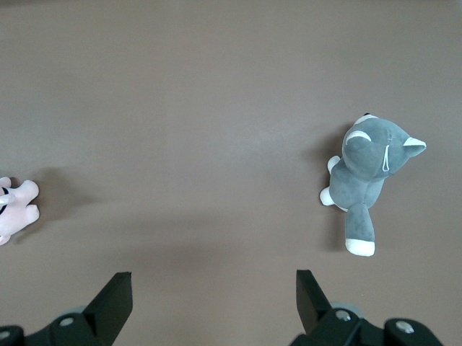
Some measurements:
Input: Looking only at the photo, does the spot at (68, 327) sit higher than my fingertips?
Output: no
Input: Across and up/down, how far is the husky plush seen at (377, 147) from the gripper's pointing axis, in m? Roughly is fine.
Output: 0.27 m to the right / 0.07 m up
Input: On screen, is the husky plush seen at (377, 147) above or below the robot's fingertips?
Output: above
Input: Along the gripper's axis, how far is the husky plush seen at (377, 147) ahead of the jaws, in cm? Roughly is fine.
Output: 33 cm
